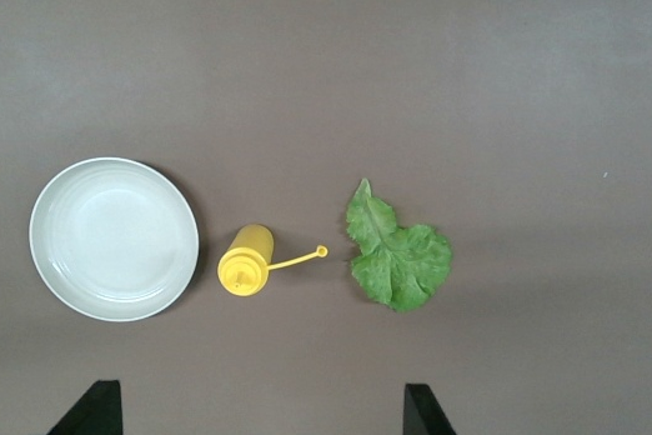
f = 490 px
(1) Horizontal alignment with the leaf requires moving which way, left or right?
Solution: Right.
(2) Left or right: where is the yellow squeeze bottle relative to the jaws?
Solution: Left.
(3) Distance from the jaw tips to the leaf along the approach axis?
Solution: Roughly 41.9 centimetres.
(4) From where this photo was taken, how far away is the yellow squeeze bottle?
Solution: Roughly 44.5 centimetres.
